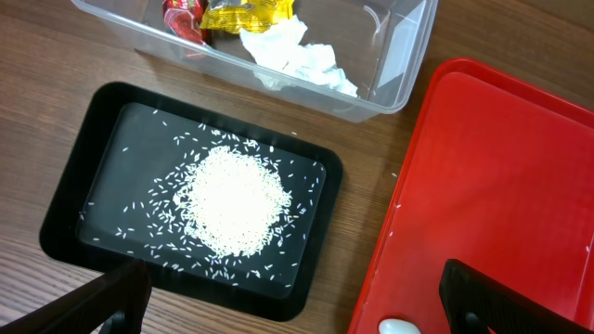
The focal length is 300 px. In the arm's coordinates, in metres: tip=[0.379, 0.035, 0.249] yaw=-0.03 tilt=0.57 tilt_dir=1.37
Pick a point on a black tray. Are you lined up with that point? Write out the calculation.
Black tray: pixel (64, 213)
Going straight down, the gripper lands at: (272, 219)
Gap right in the image ≈ -0.210 m
Gap up in the image ≈ 0.006 m
Image right, in the arm's axes = (cos(yaw), sin(yaw)) = (cos(-0.03), sin(-0.03)) = (1.000, -0.030)
Image up, in the arm's axes = (-sin(yaw), cos(yaw)) = (0.030, 1.000)
Move = gap right × image right + gap up × image up = -0.210 × (1.000, -0.030) + 0.006 × (0.030, 1.000) = (-0.210, 0.012) m
New position = tip + move = (0.379, 0.035) + (-0.210, 0.012) = (0.169, 0.047) m
Length of the move = √((-0.210)² + 0.012²) = 0.210 m
Lined up (within 0.02 m)? 0.210 ≥ 0.02, so no
